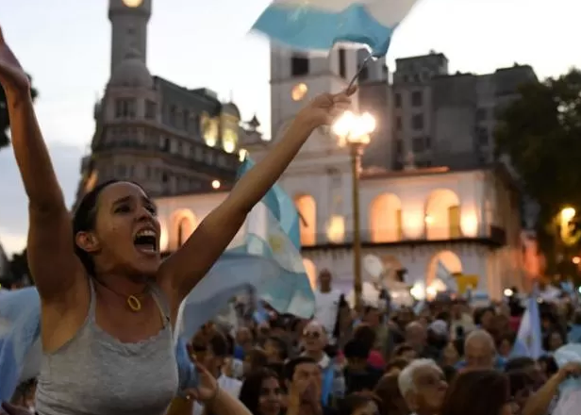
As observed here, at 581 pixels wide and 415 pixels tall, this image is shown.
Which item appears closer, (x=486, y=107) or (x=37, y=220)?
(x=37, y=220)

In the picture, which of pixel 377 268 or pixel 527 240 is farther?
pixel 527 240

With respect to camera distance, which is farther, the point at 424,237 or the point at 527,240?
the point at 527,240

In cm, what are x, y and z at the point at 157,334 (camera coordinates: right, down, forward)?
(-40, 38, 269)

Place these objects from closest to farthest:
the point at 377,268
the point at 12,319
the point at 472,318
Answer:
1. the point at 12,319
2. the point at 472,318
3. the point at 377,268

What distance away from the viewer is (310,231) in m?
56.3

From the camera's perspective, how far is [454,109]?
72295 millimetres

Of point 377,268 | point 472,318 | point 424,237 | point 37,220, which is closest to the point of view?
point 37,220

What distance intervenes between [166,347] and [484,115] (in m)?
71.2

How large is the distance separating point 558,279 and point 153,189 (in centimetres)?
4006

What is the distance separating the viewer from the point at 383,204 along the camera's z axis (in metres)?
56.4

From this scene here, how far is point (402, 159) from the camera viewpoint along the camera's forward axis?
7415cm

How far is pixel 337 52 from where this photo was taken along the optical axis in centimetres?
5715

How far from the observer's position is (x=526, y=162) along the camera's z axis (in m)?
49.8

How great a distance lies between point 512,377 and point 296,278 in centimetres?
275

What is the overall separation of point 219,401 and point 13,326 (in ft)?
5.83

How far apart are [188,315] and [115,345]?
4298 millimetres

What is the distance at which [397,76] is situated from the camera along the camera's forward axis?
256 feet

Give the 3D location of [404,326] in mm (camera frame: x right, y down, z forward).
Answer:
(1982, 2082, 15299)

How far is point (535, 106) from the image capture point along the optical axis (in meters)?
50.8

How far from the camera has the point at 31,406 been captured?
5.28 metres

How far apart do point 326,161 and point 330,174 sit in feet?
2.87

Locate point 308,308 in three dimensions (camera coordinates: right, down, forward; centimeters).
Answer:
(18, 100, 870)
